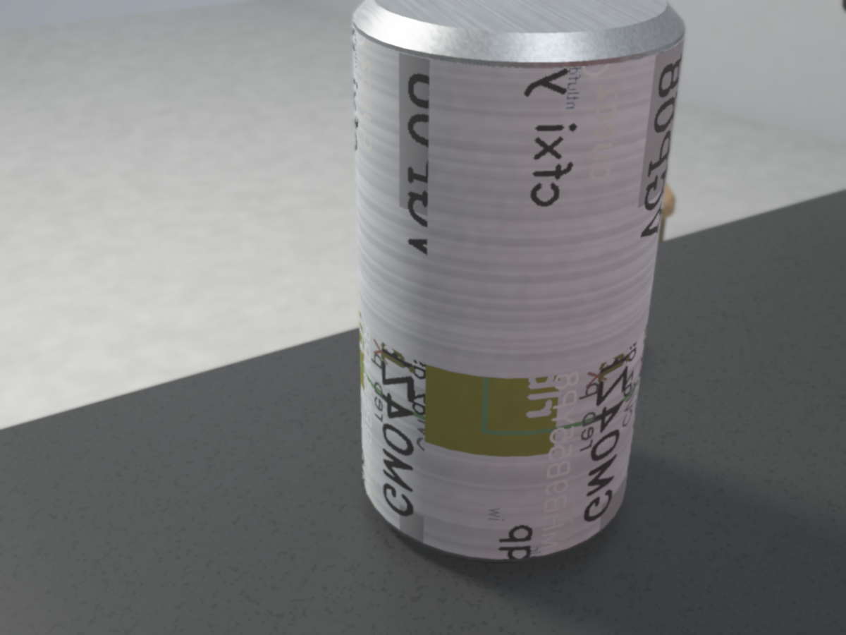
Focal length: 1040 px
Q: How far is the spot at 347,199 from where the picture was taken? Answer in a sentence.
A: The distance between the lens and the spot at 347,199 is 271.4 cm.
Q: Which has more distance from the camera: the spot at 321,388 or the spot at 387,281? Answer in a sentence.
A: Seen from the camera, of the spot at 387,281 and the spot at 321,388 the further one is the spot at 321,388.
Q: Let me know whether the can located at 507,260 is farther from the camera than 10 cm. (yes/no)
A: Yes.
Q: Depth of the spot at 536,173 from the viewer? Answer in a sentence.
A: From the lens, the spot at 536,173 is about 19.1 cm away.
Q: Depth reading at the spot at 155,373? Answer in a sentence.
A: Looking through the camera, the spot at 155,373 is about 197.1 cm away.
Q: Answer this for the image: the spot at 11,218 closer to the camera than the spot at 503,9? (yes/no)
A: No.
